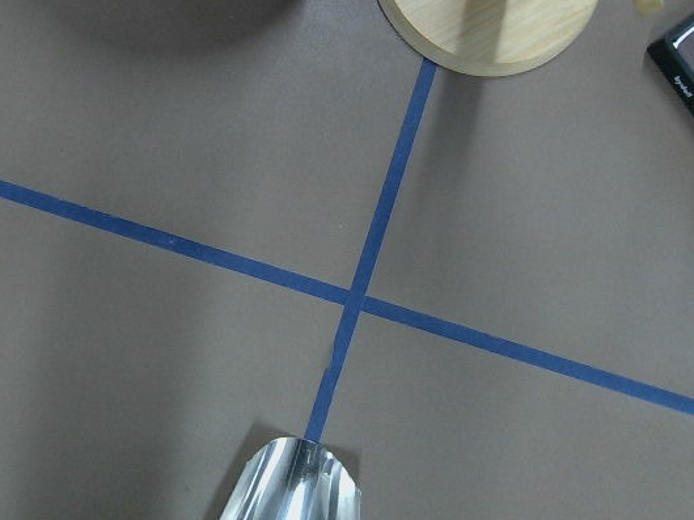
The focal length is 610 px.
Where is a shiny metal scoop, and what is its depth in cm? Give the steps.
Position in the image: (295, 490)
Edges: (236, 486), (355, 486)
Size in pixels = 355 − 236 = 119 px
Physical size ≈ 7.1 cm
Distance = focal length × physical size / size in pixels = 610 × 7.1 / 119 = 36.4 cm
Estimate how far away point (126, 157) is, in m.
0.368
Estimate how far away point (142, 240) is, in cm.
36.7
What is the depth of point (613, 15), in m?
0.392
